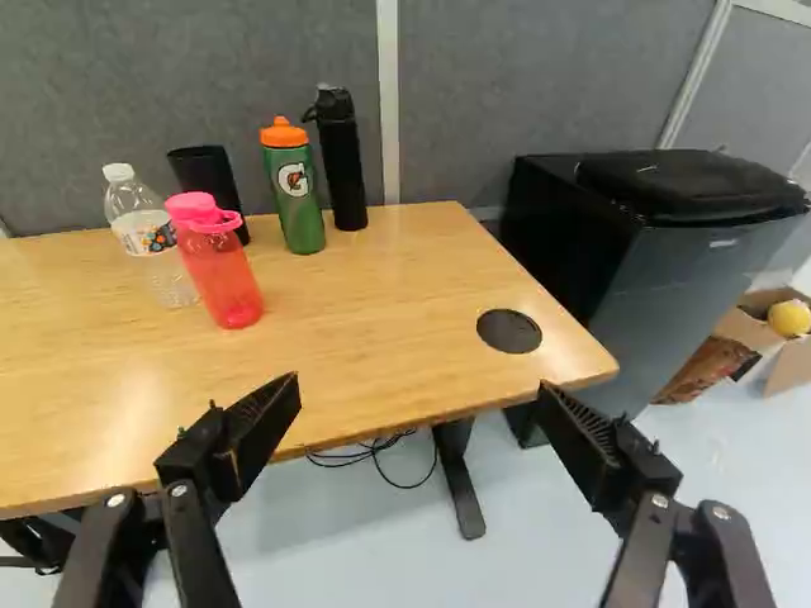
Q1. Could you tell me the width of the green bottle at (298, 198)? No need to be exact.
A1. About 6 cm, judging by the image.

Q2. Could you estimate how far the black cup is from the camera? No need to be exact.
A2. It's about 50 cm away.

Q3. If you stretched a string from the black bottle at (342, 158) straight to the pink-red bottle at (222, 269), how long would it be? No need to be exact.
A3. My estimate is 33 cm.

